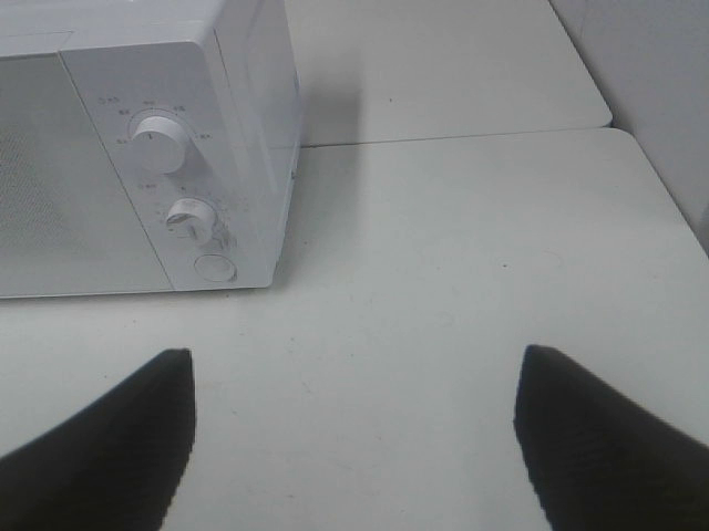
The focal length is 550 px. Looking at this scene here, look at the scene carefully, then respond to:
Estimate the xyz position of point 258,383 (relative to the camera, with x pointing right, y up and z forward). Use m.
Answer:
(-0.079, -0.115, 0.457)

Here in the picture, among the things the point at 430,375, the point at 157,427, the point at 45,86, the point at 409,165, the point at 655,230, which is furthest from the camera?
the point at 409,165

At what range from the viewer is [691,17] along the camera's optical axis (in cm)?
53.2

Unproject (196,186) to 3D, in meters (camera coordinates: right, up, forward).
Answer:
(-0.121, 0.044, 0.426)

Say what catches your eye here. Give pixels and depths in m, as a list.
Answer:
- knobs (161, 127): 0.377 m

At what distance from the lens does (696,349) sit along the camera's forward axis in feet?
1.47

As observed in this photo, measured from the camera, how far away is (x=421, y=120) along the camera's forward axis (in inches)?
28.41

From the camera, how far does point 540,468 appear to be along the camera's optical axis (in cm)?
10.9

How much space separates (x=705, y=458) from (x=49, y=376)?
51.8 cm

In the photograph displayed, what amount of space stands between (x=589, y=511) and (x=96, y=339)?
49.9 centimetres

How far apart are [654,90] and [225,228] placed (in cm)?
48.7

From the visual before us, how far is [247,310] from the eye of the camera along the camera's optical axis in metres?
0.51

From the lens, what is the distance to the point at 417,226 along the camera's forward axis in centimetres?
57.7

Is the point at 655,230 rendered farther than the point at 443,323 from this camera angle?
Yes

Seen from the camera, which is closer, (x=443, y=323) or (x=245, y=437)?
(x=245, y=437)

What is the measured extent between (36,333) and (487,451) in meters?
0.41

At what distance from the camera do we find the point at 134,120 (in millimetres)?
386

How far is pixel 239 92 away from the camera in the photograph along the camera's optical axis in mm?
422
